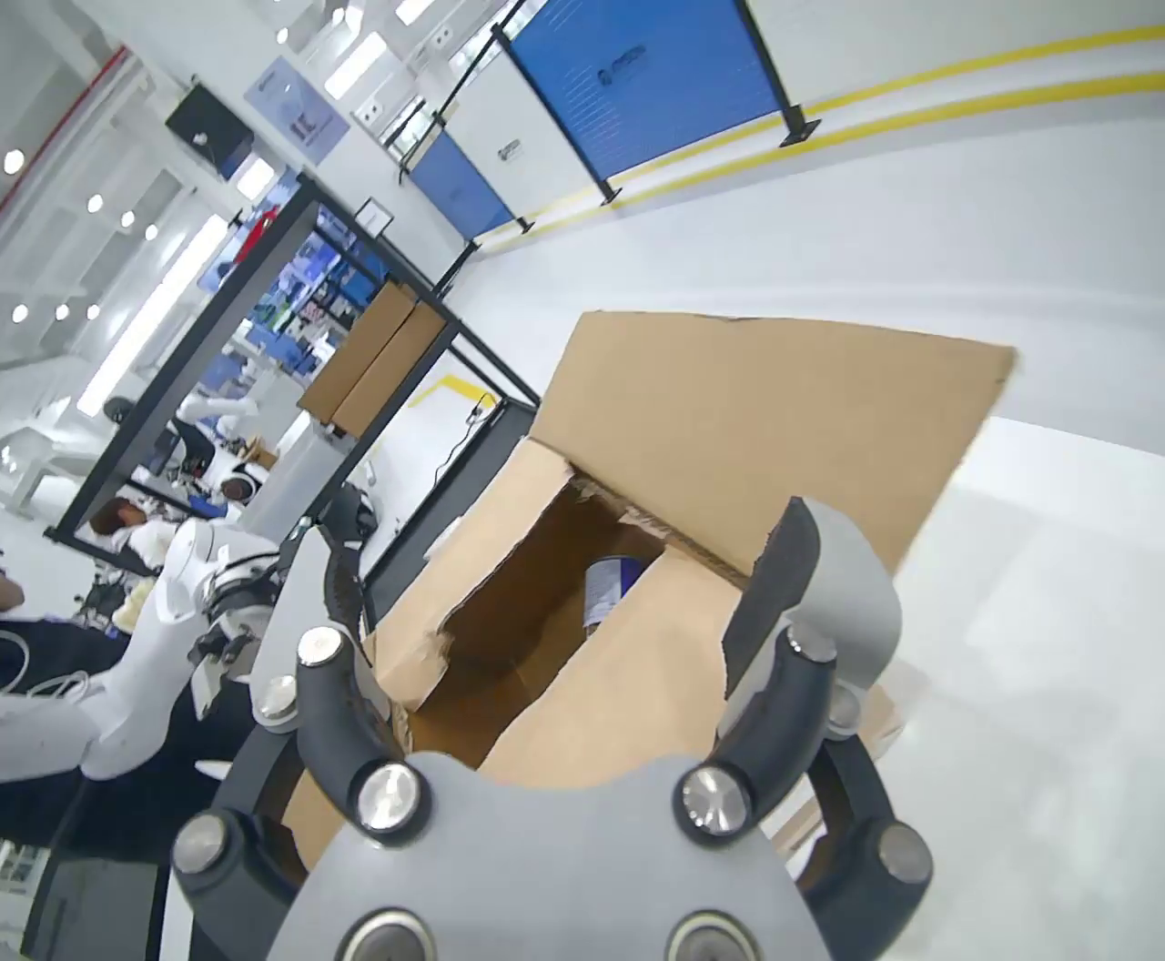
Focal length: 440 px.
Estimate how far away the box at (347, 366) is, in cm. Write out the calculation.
Real size ≈ 31.4 cm
Edge pixels: (312, 414), (405, 287)
Size in pixels = √((405 - 312)² + (414 - 287)²) = 157 px
Distance from the camera = focal length × real size / size in pixels = 440 × 31.4 / 157 = 88.0 cm
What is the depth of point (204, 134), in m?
3.111
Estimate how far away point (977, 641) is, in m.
0.250
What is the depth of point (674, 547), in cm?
24.8
